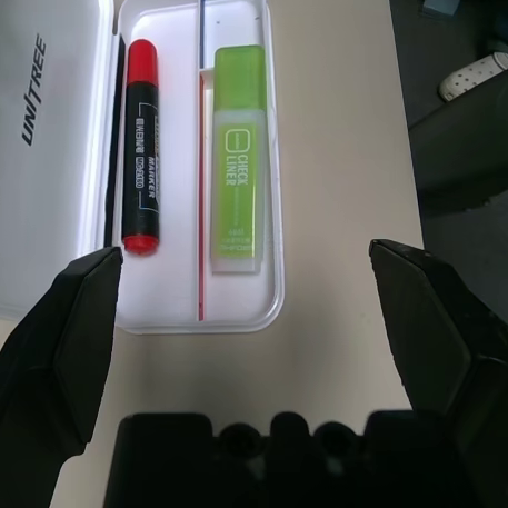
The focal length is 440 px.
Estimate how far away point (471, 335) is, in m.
0.076
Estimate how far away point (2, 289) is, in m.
0.158
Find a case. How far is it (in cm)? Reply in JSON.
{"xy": [25, 197], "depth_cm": 17.7}
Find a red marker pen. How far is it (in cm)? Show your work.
Position in the image: (140, 190)
Opposite edges: (125, 147), (158, 147)
Apparent size = 158 − 125 = 33 px
True size ≈ 1.7 cm
Distance = focal length × true size ÷ apparent size = 440 × 1.7 ÷ 33 = 22.7 cm
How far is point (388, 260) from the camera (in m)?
0.109
